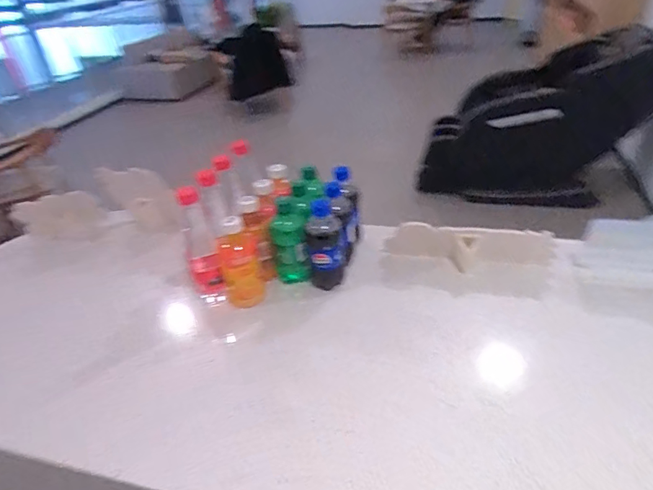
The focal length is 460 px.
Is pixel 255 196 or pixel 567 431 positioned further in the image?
pixel 255 196

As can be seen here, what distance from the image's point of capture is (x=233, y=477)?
0.526m

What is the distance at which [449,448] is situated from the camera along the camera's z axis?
0.545 meters

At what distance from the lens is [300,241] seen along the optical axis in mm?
765

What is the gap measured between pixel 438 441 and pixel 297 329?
0.898ft

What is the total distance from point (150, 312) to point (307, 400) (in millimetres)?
348

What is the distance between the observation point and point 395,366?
0.645m

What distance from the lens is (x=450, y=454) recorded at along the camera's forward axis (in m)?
0.538

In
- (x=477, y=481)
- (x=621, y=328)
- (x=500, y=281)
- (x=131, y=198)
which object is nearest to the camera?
(x=477, y=481)

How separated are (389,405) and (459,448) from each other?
3.84 inches

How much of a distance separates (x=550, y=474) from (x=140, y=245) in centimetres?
82.5

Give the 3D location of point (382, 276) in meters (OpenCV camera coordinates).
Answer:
(0.101, 0.058, 0.820)

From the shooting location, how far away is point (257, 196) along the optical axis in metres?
0.794

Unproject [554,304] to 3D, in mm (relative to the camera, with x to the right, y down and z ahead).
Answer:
(360, 94, 722)

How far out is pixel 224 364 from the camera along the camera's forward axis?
68.5 cm

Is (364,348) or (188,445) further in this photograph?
(364,348)

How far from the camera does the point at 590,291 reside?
74.2 cm

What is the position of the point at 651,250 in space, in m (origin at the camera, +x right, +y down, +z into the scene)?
(0.530, 0.010, 0.748)

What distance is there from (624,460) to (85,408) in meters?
0.679

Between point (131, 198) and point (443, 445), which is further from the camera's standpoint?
point (131, 198)

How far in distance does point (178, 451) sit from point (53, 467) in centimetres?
15.2

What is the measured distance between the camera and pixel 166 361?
0.701 m

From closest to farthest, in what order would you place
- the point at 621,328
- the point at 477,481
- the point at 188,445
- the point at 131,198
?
the point at 477,481
the point at 188,445
the point at 621,328
the point at 131,198
